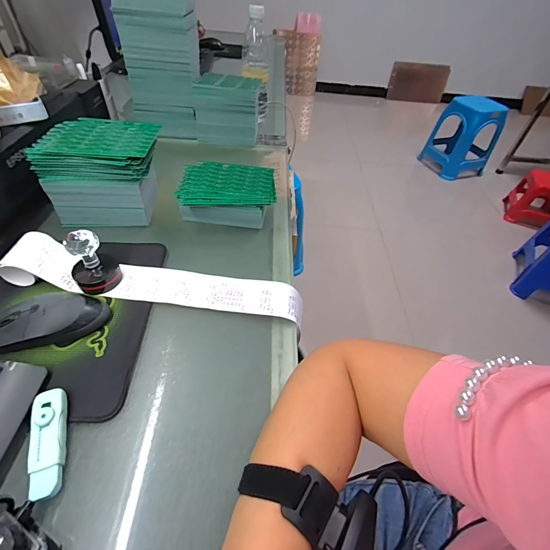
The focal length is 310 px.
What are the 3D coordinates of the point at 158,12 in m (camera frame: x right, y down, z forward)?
(-0.202, -0.455, 0.539)

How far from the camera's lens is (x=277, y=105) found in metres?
0.858

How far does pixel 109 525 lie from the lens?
24.4cm

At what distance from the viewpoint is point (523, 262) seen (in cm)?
146.3

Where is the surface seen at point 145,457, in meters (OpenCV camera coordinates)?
(-0.116, 0.164, 0.278)

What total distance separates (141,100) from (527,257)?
1.701 meters

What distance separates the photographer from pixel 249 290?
408 millimetres

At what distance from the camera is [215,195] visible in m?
0.466

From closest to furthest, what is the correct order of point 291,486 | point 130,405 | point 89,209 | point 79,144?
point 291,486, point 130,405, point 79,144, point 89,209

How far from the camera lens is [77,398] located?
0.995 ft

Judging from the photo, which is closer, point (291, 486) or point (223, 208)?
point (291, 486)

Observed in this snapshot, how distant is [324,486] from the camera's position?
0.216 meters

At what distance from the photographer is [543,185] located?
1.517 metres

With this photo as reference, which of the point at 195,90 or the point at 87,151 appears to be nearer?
the point at 87,151

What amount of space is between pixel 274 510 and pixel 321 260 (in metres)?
1.233

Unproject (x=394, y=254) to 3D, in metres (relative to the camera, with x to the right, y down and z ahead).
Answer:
(0.755, -0.126, 1.953)

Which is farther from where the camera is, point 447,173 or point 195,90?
point 447,173

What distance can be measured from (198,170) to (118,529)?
1.487 ft

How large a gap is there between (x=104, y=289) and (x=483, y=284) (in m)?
1.826

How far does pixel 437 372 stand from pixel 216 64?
51.77 inches

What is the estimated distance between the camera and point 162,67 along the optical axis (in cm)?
61.0

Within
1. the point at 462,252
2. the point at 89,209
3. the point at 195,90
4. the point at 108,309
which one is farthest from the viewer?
the point at 462,252

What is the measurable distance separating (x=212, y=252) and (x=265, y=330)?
158 millimetres
